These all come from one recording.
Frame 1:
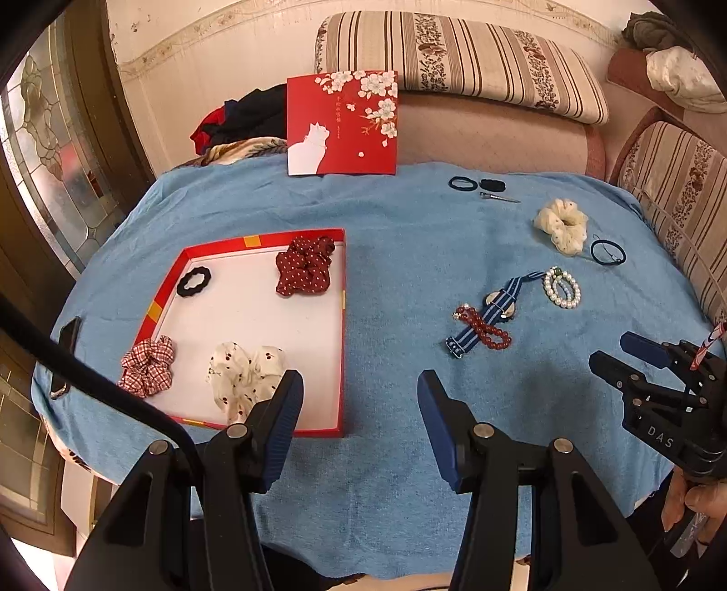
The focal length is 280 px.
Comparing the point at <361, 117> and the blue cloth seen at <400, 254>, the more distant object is the point at <361, 117>.
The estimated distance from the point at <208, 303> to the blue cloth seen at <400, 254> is 10.4 inches.
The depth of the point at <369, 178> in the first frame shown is 20.6 inches.
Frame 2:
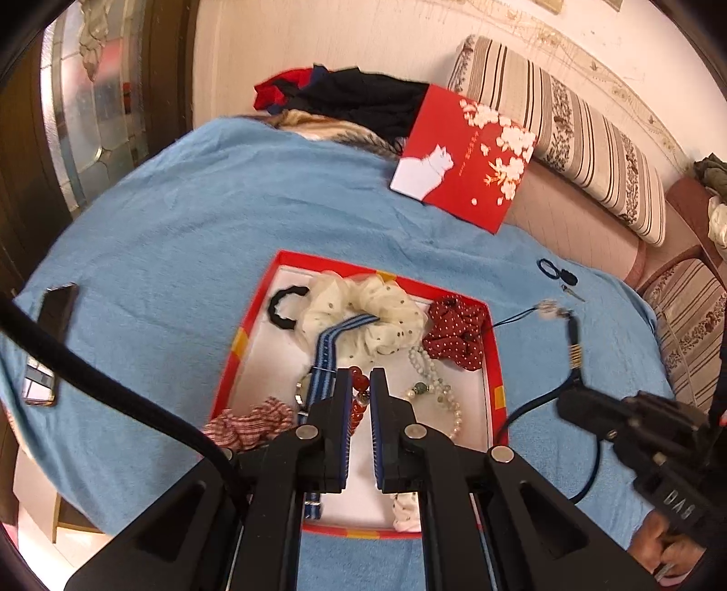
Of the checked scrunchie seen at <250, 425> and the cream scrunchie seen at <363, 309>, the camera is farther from the cream scrunchie.
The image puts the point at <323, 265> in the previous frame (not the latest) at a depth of 12.5 inches.
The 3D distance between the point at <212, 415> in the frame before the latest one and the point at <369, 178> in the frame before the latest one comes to 19.4 inches.
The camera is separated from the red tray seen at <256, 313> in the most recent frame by 10.2 inches.
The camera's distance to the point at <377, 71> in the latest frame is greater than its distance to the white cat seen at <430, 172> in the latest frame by 5.7 inches.
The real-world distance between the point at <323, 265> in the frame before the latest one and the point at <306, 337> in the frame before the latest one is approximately 3.4 inches.
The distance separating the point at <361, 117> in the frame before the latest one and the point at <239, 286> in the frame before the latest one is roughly 16.0 inches.
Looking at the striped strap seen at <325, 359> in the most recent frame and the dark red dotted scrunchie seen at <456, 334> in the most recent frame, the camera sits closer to the striped strap.
